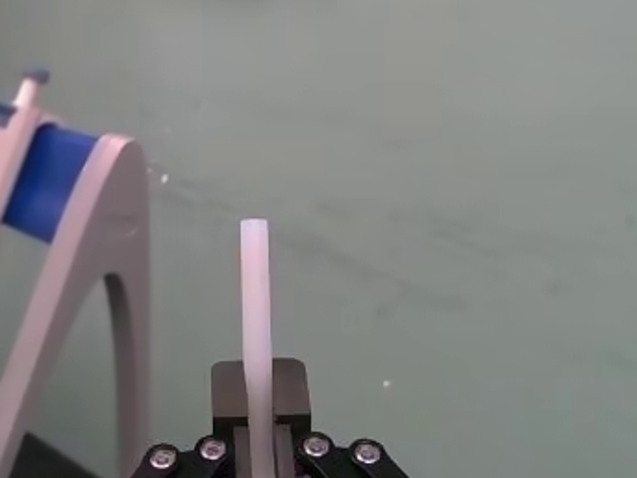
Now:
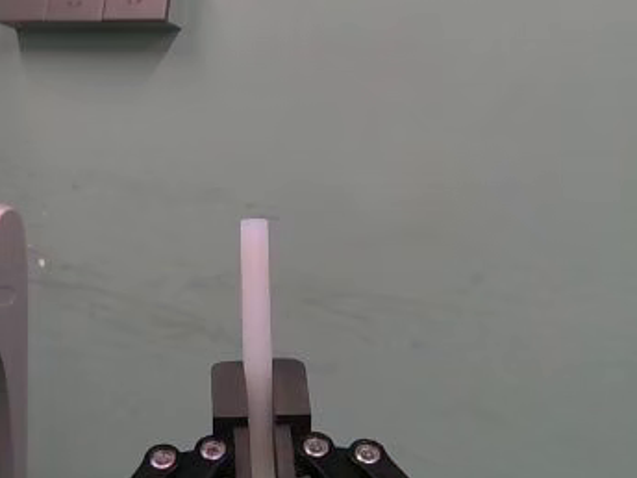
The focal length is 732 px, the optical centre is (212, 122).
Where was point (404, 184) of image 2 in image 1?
[551, 112]
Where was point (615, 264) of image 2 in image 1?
out of view
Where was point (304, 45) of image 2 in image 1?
out of view
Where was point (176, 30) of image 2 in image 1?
out of view
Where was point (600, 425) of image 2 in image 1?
out of view
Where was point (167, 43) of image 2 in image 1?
out of view
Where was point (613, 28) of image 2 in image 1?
out of view
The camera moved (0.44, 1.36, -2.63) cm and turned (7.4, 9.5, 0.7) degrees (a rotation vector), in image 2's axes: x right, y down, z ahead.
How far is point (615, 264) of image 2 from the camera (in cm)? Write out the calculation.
In image 1: out of view, so can't triangulate
Depth by eye ~ 59.9 cm
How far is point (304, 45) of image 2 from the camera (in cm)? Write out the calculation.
In image 1: out of view, so can't triangulate
Depth by eye ~ 76.7 cm
